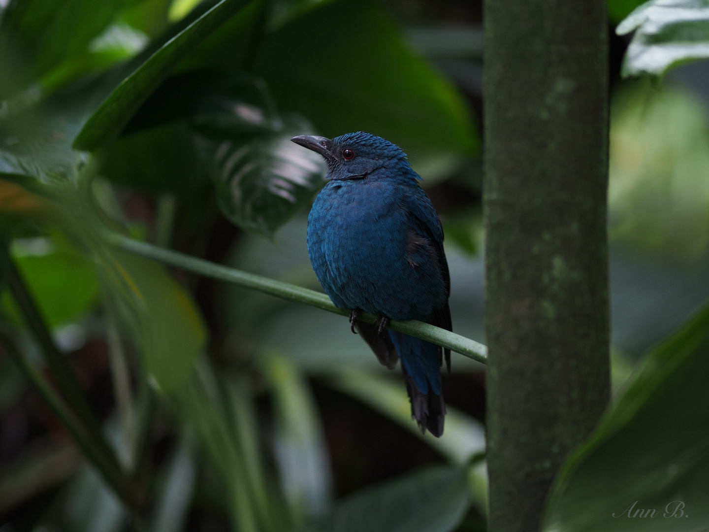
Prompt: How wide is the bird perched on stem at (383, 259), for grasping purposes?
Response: roughly 8.9 centimeters

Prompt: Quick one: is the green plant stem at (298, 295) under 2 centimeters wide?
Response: yep

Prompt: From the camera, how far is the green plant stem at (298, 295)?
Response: roughly 55.0 centimeters

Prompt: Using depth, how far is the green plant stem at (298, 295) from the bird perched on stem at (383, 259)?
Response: roughly 10.8 centimeters

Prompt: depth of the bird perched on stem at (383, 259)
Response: roughly 64.2 centimeters

